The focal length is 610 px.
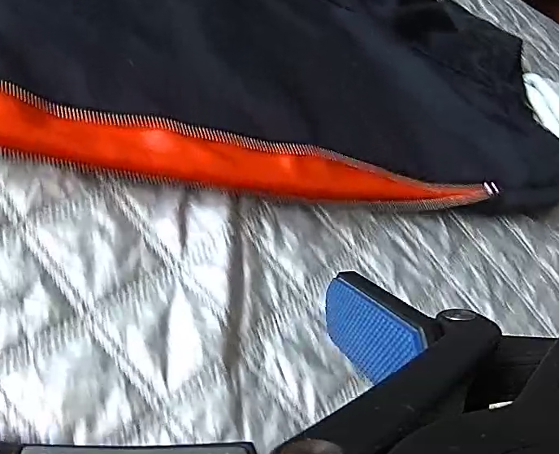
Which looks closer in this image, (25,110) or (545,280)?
(25,110)

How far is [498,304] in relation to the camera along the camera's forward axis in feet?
1.251

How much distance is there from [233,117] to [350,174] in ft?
0.248

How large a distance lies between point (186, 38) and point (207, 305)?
182 millimetres

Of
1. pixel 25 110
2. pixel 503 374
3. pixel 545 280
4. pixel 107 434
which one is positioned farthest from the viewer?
pixel 545 280

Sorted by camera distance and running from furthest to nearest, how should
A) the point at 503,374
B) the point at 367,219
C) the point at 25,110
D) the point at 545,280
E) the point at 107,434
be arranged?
the point at 545,280, the point at 367,219, the point at 25,110, the point at 107,434, the point at 503,374

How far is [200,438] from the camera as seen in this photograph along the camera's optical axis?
236 mm

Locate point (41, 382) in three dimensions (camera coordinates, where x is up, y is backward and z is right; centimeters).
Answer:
(-6.1, -21.4, -8.7)

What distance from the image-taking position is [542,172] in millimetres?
464

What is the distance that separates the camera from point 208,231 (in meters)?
0.294

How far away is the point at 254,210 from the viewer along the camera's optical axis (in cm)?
31.7

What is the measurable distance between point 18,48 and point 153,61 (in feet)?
0.264

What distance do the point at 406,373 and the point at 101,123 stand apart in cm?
23.4

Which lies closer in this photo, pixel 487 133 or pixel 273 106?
pixel 273 106

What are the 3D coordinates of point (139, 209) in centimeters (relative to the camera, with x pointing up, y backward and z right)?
(0.8, -28.0, -6.6)

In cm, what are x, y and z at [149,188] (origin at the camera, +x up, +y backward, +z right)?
(1.9, -29.0, -6.3)

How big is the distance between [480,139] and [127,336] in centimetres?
32.8

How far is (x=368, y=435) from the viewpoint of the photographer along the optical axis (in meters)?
0.073

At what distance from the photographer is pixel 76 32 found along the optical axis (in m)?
0.321

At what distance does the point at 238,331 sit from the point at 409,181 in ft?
0.579

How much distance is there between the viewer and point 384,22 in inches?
20.04

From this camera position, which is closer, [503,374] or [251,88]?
[503,374]

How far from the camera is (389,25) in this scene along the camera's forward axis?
1.664 feet
